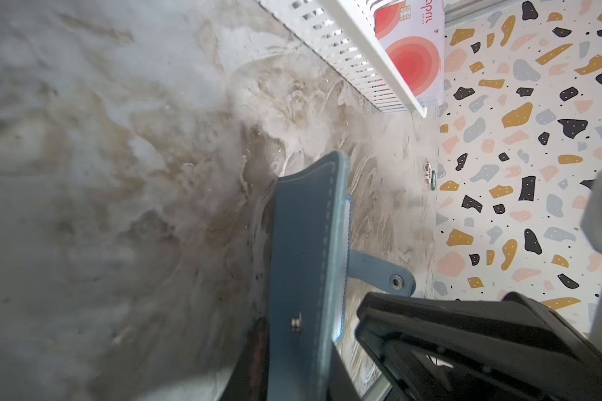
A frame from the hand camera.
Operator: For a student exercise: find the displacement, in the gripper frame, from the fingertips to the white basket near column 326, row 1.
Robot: right 0.018 metres; up 0.110 metres; forward 0.069 metres
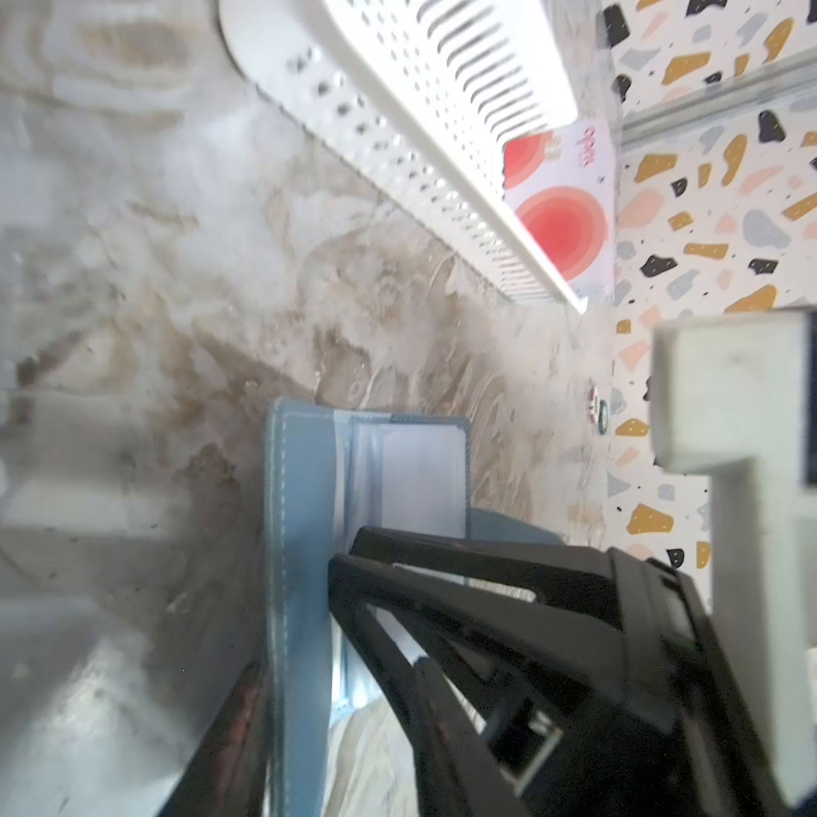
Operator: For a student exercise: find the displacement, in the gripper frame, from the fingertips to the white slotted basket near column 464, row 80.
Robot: right 0.067 metres; up 0.132 metres; forward 0.224 metres
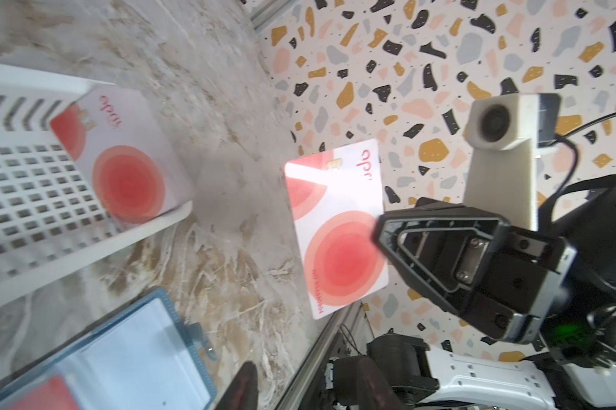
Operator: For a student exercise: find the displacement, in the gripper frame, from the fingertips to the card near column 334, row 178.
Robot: right 0.015 metres; up 0.047 metres; forward 0.070 metres
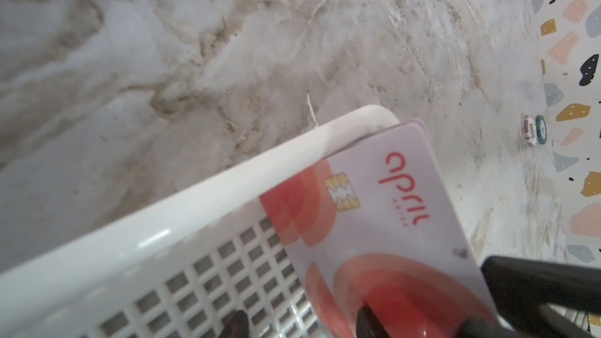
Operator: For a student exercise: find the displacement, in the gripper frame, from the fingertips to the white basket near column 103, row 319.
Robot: left 0.059 metres; up 0.020 metres; back 0.011 metres
